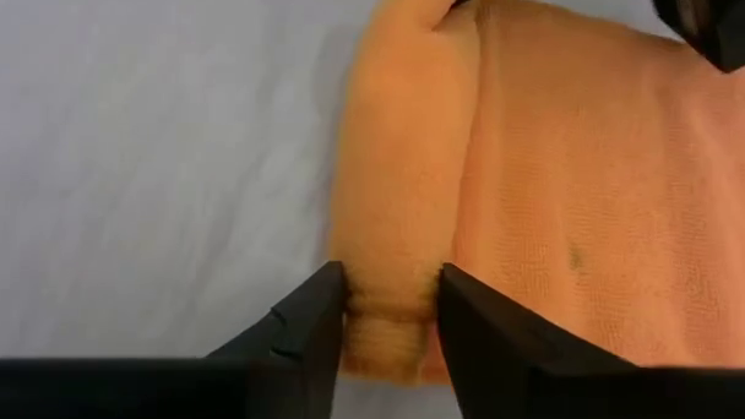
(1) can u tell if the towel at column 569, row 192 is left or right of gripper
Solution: Right for the towel.
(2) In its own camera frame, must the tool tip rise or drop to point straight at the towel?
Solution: It's up.
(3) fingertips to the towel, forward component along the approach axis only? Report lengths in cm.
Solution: I'd say 4.0 cm.
